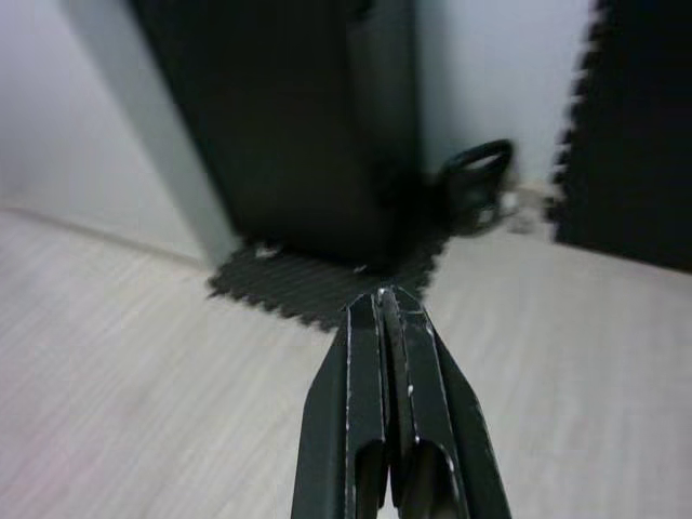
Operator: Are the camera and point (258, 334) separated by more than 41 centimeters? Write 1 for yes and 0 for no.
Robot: 1
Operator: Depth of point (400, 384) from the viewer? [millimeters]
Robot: 75 millimeters or so.
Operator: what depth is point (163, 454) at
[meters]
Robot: Its depth is about 0.88 meters.
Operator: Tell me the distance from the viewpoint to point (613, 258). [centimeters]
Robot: Its depth is about 98 centimeters.
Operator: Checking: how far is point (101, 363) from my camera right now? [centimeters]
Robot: Maybe 106 centimeters.
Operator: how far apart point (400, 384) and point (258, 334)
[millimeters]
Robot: Roughly 995 millimeters.
